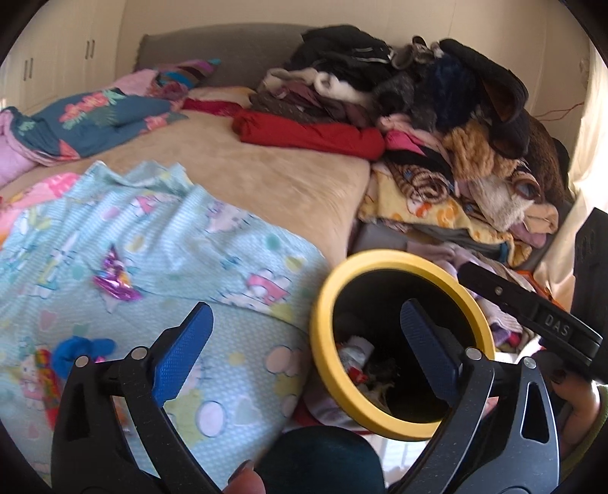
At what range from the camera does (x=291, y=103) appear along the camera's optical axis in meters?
0.736

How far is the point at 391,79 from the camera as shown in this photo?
632 millimetres

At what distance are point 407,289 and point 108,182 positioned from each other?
61.5cm

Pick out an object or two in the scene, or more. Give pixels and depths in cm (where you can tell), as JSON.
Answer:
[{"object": "tan blanket", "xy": [247, 171], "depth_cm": 53.6}, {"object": "colourful wrapper", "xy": [48, 376]}, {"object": "light-blue Hello Kitty sheet", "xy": [160, 236], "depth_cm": 29.0}, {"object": "purple foil wrapper", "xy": [114, 281], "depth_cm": 20.8}, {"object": "blue scrap", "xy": [82, 350]}]

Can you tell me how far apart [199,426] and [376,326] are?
14.20 inches

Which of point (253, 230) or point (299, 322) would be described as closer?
point (299, 322)

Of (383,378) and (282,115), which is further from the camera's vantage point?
(282,115)

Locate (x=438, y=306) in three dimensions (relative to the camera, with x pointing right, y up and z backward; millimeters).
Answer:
(223, -108, -331)

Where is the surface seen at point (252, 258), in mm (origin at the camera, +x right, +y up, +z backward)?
(-67, -22, -299)

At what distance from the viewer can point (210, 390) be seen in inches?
6.74

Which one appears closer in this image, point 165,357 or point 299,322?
point 165,357

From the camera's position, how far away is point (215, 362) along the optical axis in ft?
0.641

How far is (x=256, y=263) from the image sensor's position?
0.296 metres

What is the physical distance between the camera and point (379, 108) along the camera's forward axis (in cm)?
70.0

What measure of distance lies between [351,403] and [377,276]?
20.6 cm

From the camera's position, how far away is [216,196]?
428mm

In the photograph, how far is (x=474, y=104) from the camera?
0.544 meters

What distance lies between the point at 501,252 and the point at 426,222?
1.291 ft
